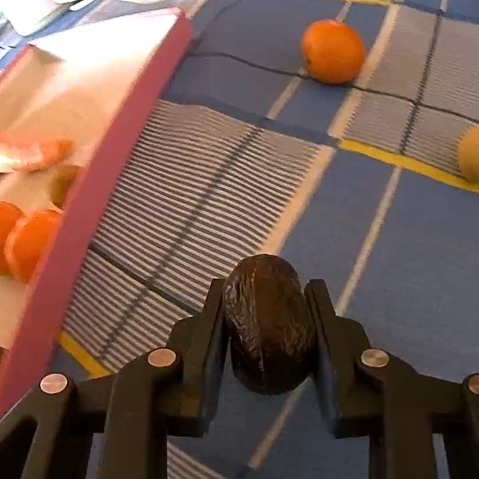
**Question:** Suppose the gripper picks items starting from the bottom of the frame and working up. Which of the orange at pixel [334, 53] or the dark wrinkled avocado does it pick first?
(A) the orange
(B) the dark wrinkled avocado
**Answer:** (B)

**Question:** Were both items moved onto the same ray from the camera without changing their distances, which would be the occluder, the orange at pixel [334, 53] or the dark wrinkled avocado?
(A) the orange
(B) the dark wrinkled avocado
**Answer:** (B)

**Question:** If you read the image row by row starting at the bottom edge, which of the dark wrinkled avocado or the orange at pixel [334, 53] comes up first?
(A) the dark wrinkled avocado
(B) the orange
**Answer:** (A)

